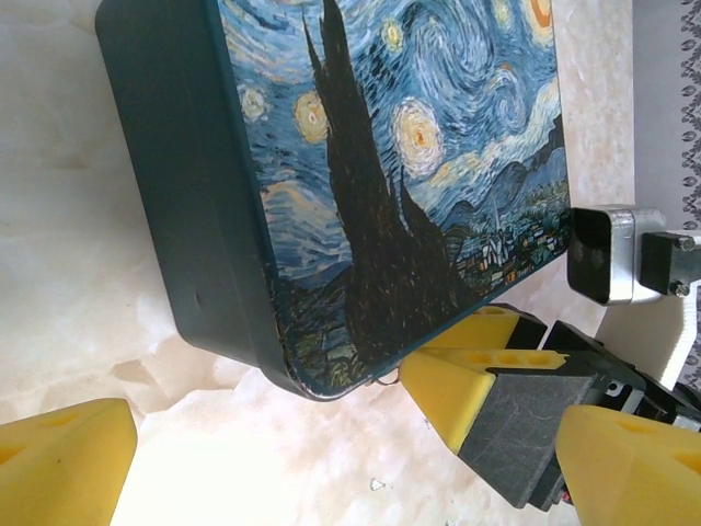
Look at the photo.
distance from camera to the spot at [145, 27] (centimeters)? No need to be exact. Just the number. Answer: 11
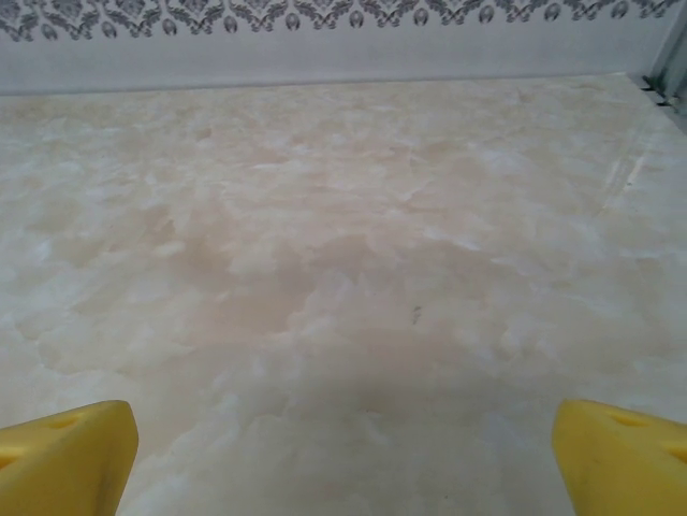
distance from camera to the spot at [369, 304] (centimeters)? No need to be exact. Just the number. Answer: 22
